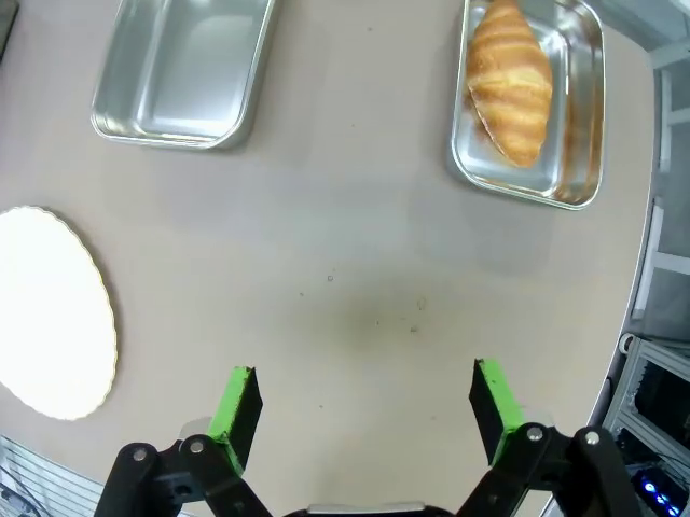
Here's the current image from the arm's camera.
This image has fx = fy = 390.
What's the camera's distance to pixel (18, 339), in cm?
31.0

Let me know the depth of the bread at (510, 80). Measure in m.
0.243

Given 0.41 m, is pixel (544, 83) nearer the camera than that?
yep

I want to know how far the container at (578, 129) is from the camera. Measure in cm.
27.4

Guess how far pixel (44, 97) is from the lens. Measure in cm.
27.8

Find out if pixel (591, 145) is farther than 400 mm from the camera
nope

